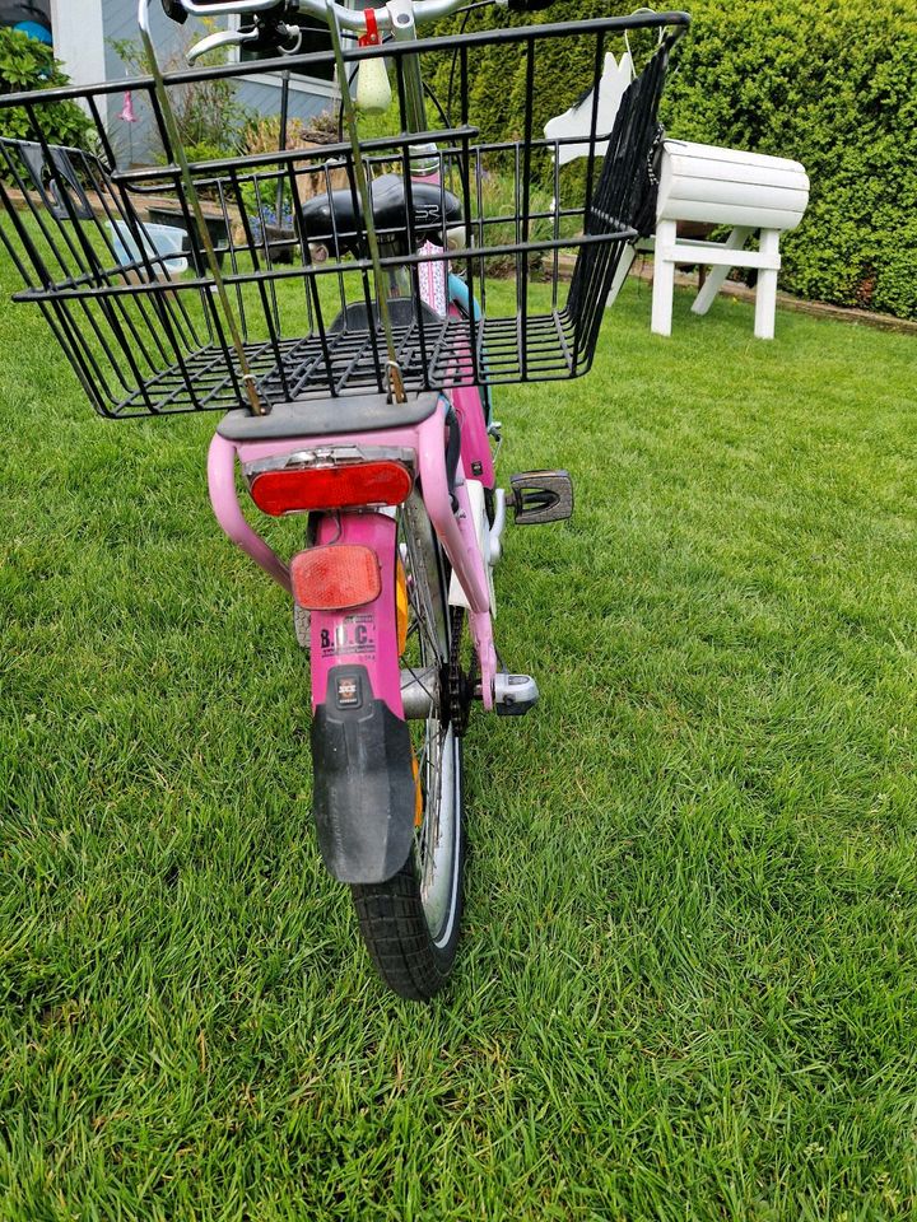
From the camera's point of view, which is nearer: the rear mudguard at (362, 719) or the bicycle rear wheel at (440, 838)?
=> the rear mudguard
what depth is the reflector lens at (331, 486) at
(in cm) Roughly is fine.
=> ~60 cm
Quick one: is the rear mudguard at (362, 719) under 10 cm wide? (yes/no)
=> yes
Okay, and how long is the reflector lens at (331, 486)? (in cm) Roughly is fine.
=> ~10 cm
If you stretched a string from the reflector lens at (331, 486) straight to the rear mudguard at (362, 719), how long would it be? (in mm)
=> ~139 mm
